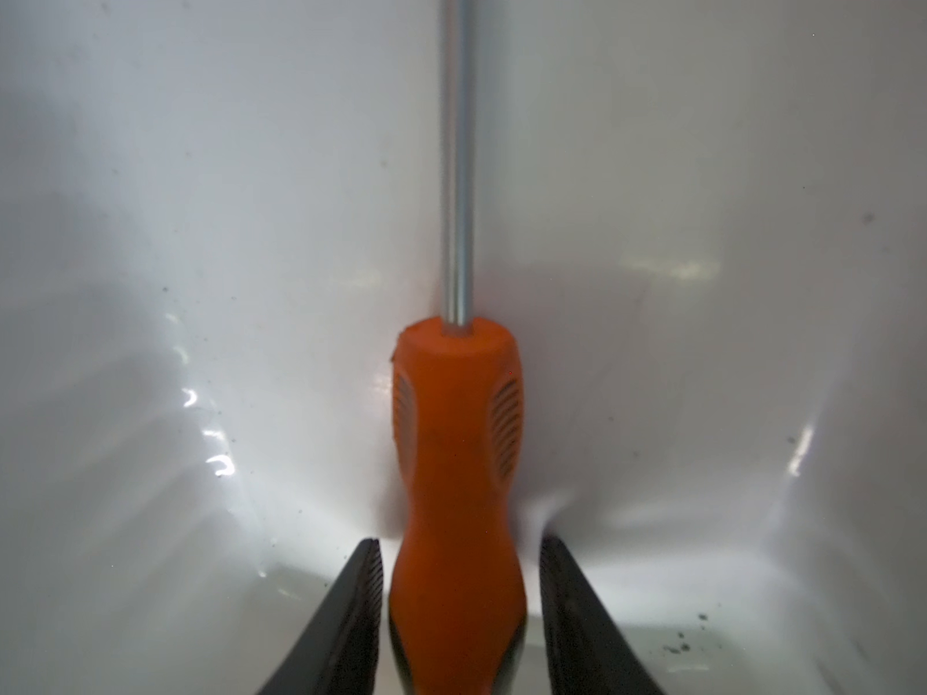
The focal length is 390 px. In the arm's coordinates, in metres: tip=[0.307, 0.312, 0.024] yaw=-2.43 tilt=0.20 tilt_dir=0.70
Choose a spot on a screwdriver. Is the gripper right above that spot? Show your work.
Screwdriver: pixel (456, 595)
Going straight down, the gripper lands at: (466, 561)
Offset right in the image ≈ 0.001 m
Offset up in the image ≈ 0.012 m, ignoring height (the point only appears below the landing spot because of the viewpoint)
Image right, in the arm's axes = (cos(yaw), sin(yaw)) = (cos(-2.43), sin(-2.43)) = (-0.757, -0.653)
Image up, in the arm's axes = (-sin(yaw), cos(yaw)) = (0.653, -0.757)
Move = offset right * image right + offset up * image up = 0.001 * (-0.757, -0.653) + 0.012 * (0.653, -0.757) = (0.007, -0.010) m
New position = tip + move = (0.307, 0.312) + (0.007, -0.010) = (0.314, 0.302) m
Distance to move = sqrt(0.007^2 + (-0.010)^2) = 0.012 m
Lined up (within 0.02 m)? 0.012 < 0.02, so yes
